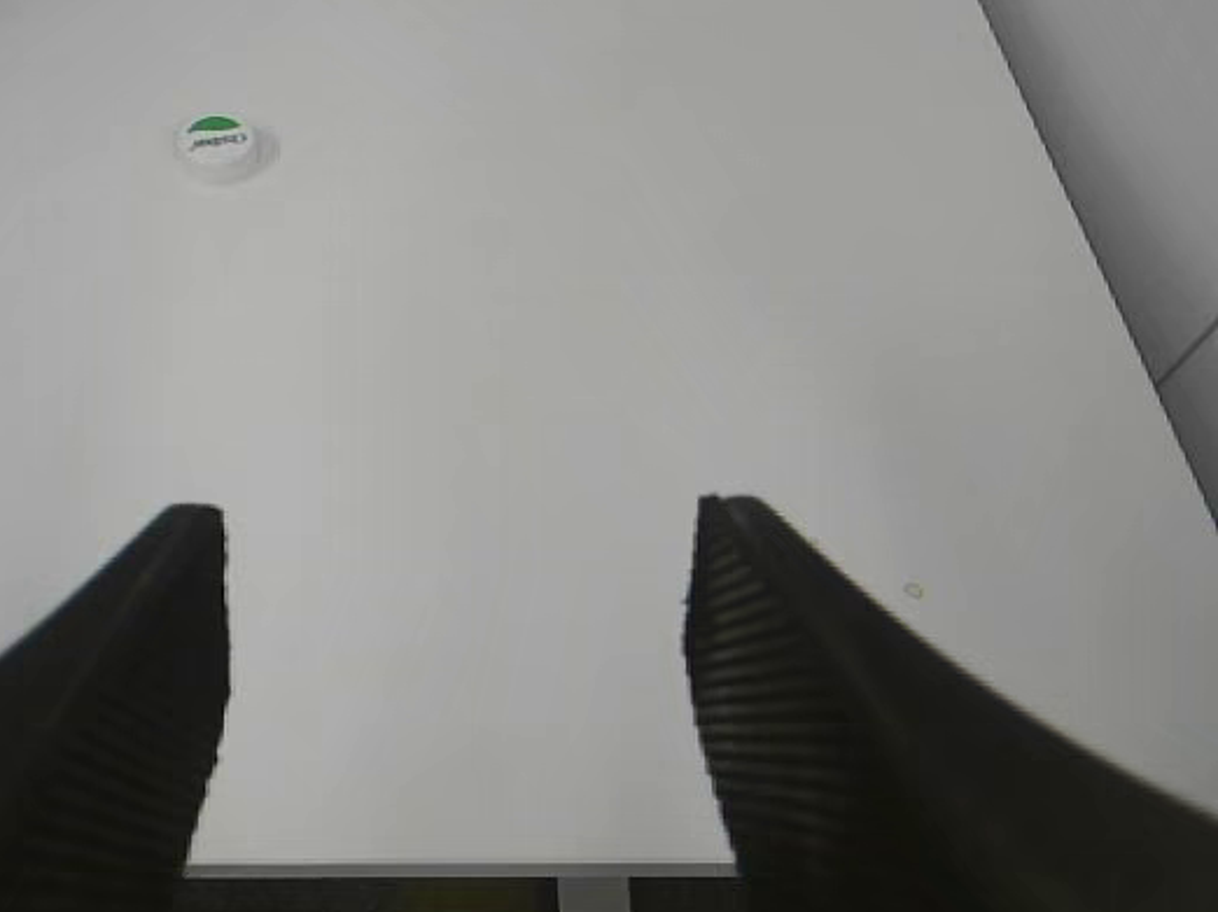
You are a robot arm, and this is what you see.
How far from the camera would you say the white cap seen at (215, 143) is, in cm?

49.3

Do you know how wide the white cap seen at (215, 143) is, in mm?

35

